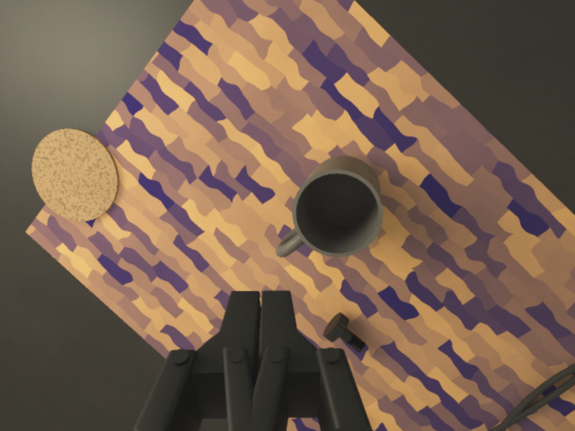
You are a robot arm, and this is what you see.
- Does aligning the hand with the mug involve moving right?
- yes
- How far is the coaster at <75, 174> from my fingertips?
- Looks like 15.2 in.
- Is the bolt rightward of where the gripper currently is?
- yes
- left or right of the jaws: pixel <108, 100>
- Going by the photo, left.
